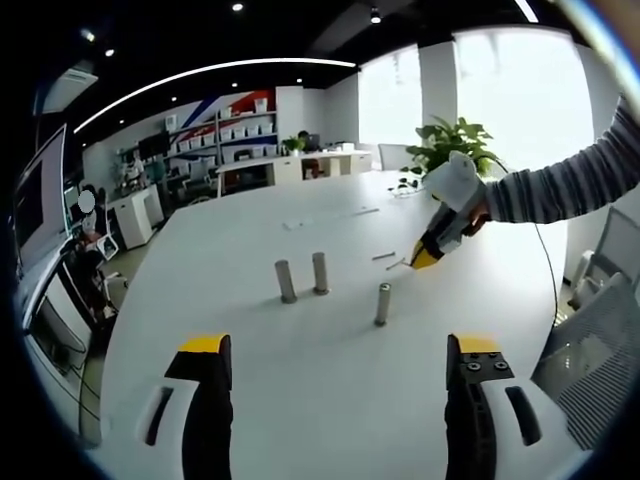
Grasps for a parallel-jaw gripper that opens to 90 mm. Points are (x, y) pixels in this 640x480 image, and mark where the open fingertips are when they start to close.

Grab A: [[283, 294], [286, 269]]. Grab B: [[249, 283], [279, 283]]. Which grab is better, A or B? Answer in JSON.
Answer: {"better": "A", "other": "finger_hits_object"}

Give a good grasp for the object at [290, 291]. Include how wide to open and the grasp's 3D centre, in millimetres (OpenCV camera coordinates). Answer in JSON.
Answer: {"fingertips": [[271, 284], [298, 279]], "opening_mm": 41, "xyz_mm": [-70, 53, 295]}

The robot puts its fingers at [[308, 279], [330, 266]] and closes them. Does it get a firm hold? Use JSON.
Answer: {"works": true}

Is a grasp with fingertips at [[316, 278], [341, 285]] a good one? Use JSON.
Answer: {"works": false, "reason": "finger_hits_object"}

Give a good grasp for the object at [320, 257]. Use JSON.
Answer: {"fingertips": [[307, 274], [333, 272]]}

